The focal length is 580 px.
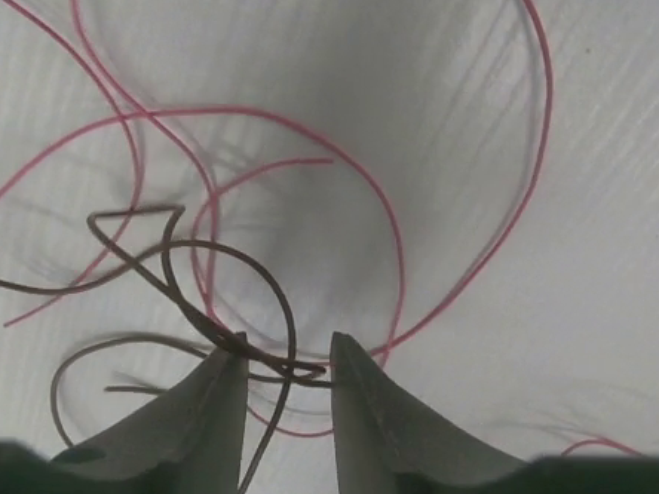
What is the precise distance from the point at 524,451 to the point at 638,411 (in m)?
0.036

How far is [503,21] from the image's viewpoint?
130mm

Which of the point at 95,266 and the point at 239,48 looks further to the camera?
the point at 95,266

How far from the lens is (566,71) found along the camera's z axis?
0.440 feet

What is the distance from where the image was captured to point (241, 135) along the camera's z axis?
0.142 meters

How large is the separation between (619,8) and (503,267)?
0.064 meters

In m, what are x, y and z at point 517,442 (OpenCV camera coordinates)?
(0.060, 0.063, 0.186)

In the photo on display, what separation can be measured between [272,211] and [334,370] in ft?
0.144

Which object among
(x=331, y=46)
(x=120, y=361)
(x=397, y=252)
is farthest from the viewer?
(x=120, y=361)

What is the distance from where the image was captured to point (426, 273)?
0.519 feet

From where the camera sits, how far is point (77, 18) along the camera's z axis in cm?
13.1

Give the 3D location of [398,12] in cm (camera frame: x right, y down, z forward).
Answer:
(1.5, -5.0, 12.9)

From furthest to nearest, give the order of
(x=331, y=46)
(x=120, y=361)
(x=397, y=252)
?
(x=120, y=361), (x=397, y=252), (x=331, y=46)

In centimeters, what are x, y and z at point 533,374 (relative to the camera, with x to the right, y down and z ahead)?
(6.0, 3.8, 17.3)

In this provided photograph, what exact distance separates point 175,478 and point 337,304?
106 millimetres

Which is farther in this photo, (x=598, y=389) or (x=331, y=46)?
(x=598, y=389)

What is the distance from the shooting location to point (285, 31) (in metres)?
0.131

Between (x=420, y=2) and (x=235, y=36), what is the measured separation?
41 millimetres

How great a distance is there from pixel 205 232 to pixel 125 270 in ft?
0.090

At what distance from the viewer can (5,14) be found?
13.0cm

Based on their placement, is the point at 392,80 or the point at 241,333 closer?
the point at 392,80

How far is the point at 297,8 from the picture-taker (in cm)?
12.9

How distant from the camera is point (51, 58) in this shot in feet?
0.442
